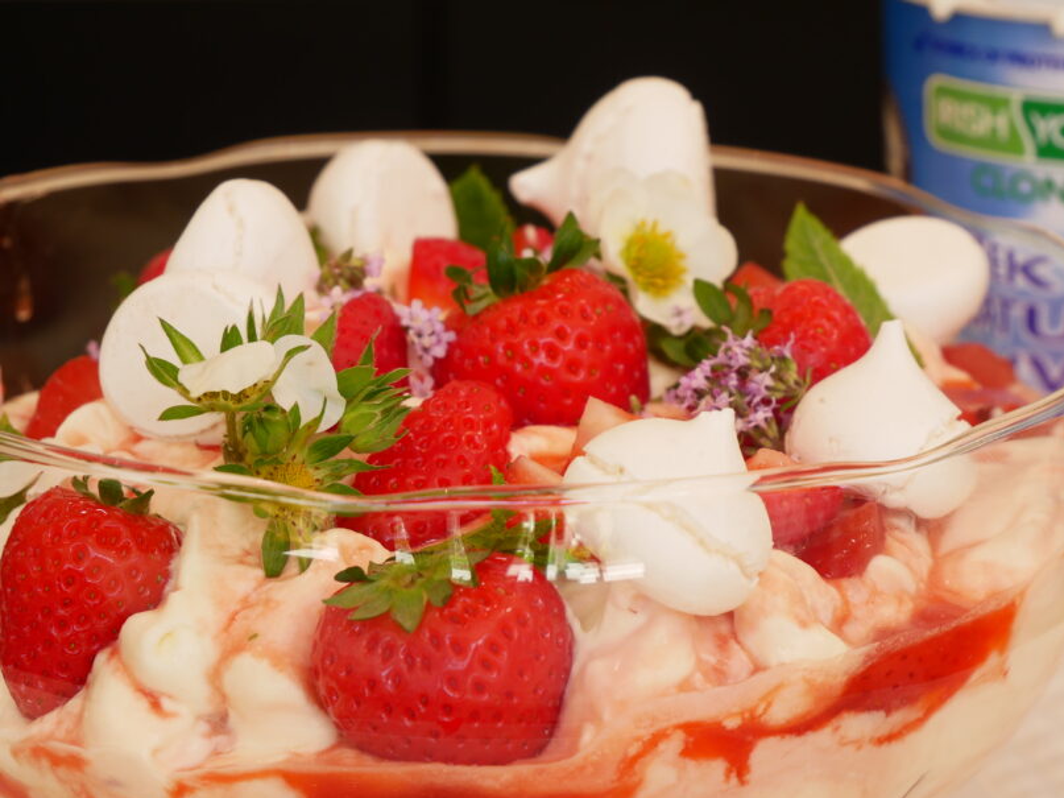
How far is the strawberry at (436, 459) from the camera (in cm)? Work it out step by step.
Opposite edges: (494, 389), (381, 544)
Physical span ≈ 3.0 cm
Span in pixels = √((494 − 381)² + (544 − 389)²) = 192 px
Focal length ≈ 3120 px
Depth = focal length × physical span / span in pixels = 3120 × 3.0 / 192 = 48.8 cm
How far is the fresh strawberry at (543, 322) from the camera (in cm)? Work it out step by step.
Opposite edges: (437, 382), (649, 382)
Physical span ≈ 3.5 cm
Span in pixels = 649 − 437 = 212 px
Depth = focal length × physical span / span in pixels = 3120 × 3.5 / 212 = 51.5 cm
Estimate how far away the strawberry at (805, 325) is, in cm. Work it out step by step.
Opposite edges: (762, 288), (853, 362)
Physical span ≈ 2.1 cm
Span in pixels = √((853 − 762)² + (362 − 288)²) = 117 px
Depth = focal length × physical span / span in pixels = 3120 × 2.1 / 117 = 56.0 cm
